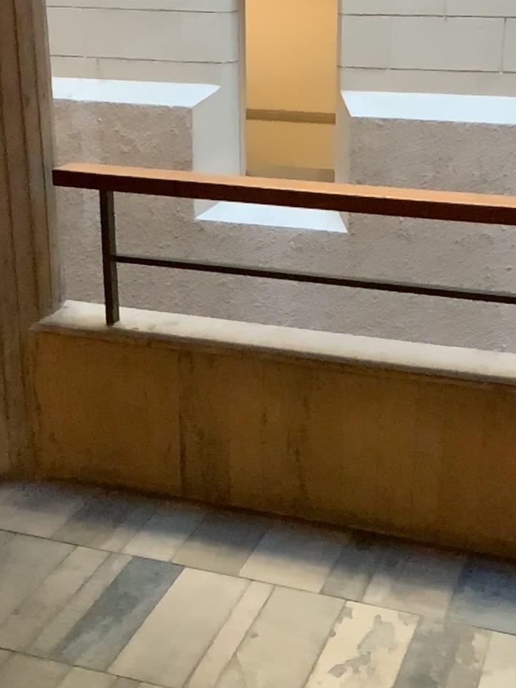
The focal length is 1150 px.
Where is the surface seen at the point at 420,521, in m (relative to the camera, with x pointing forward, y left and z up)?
(3.06, -0.43, -0.47)

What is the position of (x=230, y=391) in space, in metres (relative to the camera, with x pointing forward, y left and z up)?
(3.14, 0.07, -0.13)

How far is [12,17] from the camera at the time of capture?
3.00m

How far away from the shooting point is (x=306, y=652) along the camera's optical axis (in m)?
2.63

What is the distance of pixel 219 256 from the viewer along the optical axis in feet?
10.4

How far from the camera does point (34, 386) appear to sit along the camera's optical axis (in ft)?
11.0

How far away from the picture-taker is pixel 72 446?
3.37 meters

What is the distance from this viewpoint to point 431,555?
119 inches

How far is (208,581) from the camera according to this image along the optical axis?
291 cm

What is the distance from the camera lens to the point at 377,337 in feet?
10.0

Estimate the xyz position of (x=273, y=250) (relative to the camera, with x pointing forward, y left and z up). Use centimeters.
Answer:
(311, -4, 25)

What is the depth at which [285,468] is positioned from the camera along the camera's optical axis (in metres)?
3.16
